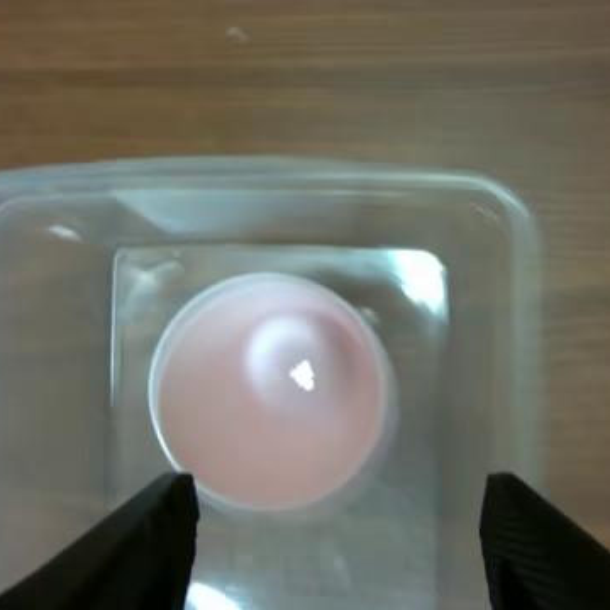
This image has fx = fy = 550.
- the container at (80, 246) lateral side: left
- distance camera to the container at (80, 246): 232 mm
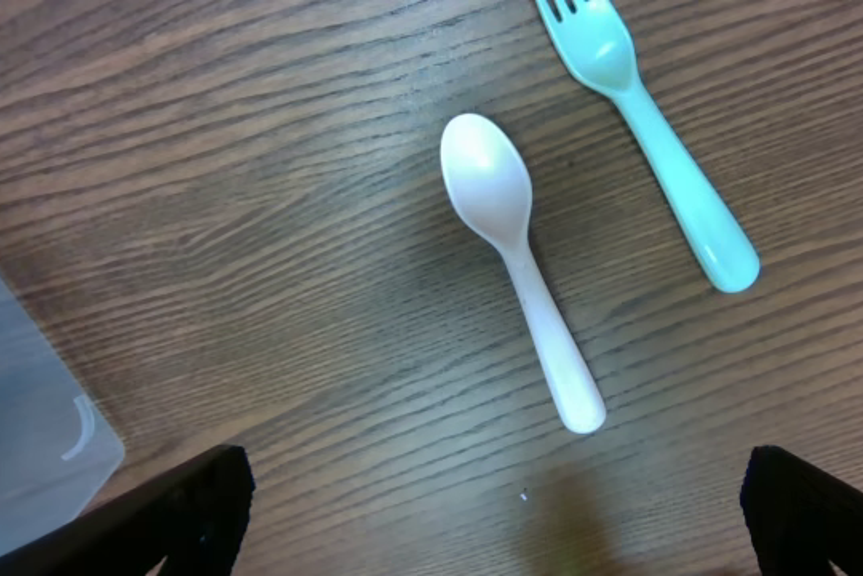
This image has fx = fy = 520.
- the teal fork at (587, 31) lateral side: right
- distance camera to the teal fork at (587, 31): 190 mm
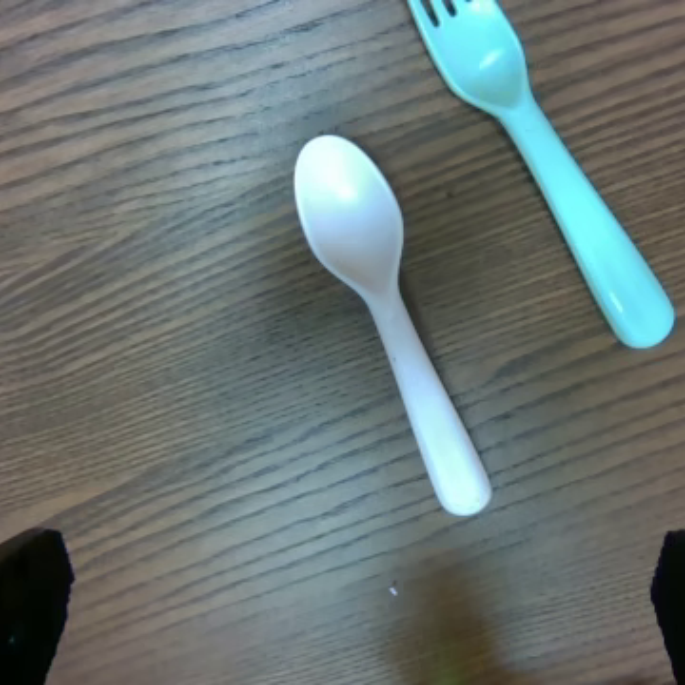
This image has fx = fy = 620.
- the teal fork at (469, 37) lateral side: right
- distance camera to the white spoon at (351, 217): 203 mm
